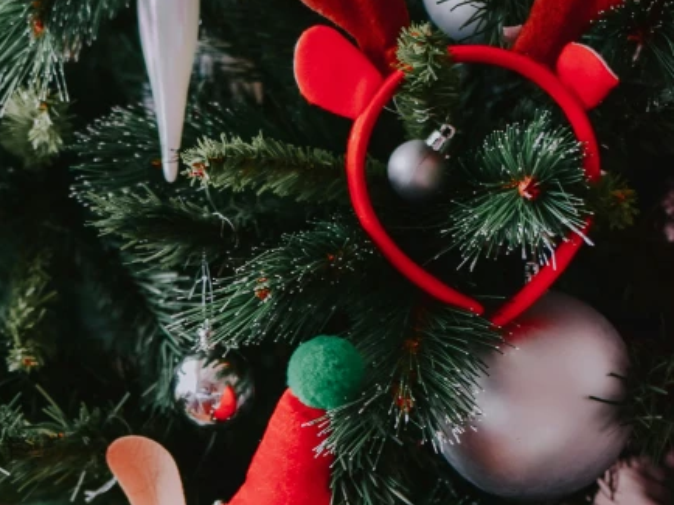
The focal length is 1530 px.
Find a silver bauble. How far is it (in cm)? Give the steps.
Location: (547, 404)
Endpoints: (502, 494), (594, 309)
Size in pixels = √((594 - 502)² + (494 - 309)²) = 207 px
Real size ≈ 10.6 cm
Distance = focal length × real size / size in pixels = 1530 × 10.6 / 207 = 78.3 cm
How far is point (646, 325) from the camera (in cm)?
93.9
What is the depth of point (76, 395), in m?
0.93
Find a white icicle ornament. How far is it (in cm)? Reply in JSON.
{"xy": [168, 10], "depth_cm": 76.9}
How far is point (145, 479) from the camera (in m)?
0.84
